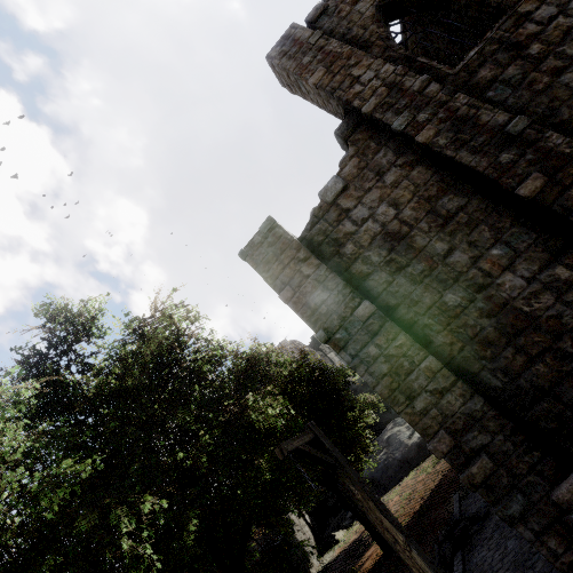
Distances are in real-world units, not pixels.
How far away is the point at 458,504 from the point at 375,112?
16.3m

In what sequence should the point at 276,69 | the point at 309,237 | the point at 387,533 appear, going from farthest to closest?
the point at 276,69
the point at 309,237
the point at 387,533

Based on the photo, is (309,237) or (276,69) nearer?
(309,237)

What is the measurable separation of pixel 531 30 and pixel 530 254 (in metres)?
5.09

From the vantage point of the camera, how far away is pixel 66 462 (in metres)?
6.04

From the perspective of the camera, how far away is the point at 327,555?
92.1 feet

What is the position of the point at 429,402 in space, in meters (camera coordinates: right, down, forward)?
(2.72, 2.20, 7.33)

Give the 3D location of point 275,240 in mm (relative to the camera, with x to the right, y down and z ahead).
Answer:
(-305, -1194, 9382)

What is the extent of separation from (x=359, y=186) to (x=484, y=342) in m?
4.36

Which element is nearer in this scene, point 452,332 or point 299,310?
point 452,332

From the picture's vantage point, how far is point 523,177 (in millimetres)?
7397

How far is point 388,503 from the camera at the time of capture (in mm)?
27001

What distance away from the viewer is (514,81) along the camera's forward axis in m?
8.17

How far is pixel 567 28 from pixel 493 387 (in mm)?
7603

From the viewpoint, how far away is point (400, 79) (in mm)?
8861

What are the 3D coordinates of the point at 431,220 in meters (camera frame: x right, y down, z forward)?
(3.15, -1.47, 8.23)

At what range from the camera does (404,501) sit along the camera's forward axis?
953 inches

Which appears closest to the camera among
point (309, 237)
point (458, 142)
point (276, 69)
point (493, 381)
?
point (493, 381)

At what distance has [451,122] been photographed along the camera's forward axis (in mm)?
8141

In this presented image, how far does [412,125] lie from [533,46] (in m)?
2.89

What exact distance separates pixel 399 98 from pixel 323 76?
235cm

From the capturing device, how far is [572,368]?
685cm
